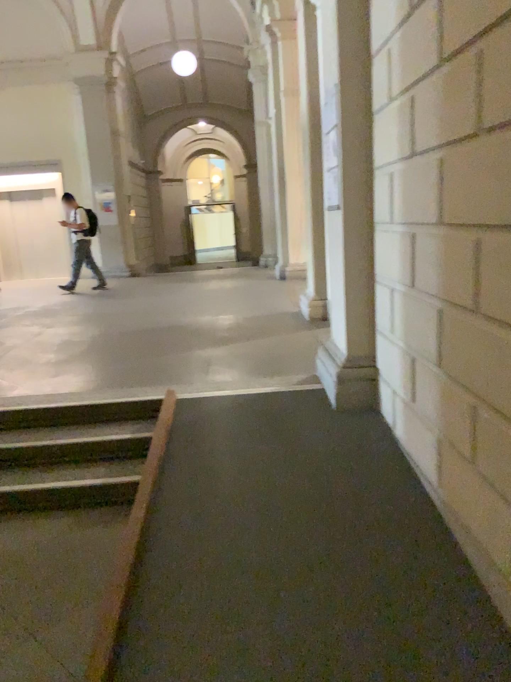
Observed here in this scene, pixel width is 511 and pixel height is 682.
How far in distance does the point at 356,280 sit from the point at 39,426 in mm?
2209

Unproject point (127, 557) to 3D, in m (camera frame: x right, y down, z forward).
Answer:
(-0.48, 0.85, 2.16)

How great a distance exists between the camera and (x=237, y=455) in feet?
9.72

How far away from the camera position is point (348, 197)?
3248mm

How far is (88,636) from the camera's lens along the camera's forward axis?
218 cm

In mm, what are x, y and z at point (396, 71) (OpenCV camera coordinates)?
(635, -1168, 2535)

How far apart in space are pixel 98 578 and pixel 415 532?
139cm

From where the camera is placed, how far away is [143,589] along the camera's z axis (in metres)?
2.06

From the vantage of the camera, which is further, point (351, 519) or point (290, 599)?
point (351, 519)

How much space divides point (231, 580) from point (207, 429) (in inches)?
50.0

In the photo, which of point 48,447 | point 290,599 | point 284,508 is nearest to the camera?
point 290,599

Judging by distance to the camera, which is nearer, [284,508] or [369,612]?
[369,612]

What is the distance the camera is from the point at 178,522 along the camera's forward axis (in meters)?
2.42

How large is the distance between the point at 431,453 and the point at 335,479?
48 cm

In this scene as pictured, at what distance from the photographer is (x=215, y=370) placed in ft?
14.1

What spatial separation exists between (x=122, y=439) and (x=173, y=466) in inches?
31.8

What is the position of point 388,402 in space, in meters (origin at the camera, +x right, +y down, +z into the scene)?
(0.74, 0.38, 3.12)

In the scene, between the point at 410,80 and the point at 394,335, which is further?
the point at 394,335

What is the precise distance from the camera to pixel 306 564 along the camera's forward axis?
6.97ft

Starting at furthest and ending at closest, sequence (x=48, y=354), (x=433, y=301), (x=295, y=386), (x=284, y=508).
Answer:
(x=48, y=354) > (x=295, y=386) > (x=284, y=508) > (x=433, y=301)

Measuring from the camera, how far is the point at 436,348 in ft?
7.41

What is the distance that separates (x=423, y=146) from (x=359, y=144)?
0.98 metres

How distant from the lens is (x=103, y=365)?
4.55m
